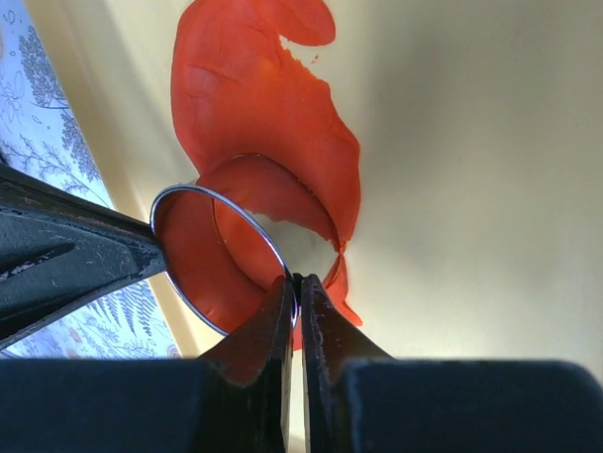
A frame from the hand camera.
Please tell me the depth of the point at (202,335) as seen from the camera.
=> 259 mm
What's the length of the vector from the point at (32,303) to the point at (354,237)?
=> 124 mm
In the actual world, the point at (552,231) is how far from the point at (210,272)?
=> 132 mm
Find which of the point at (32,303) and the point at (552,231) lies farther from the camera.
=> the point at (32,303)
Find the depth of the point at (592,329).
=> 128 mm
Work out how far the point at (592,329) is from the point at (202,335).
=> 201 mm
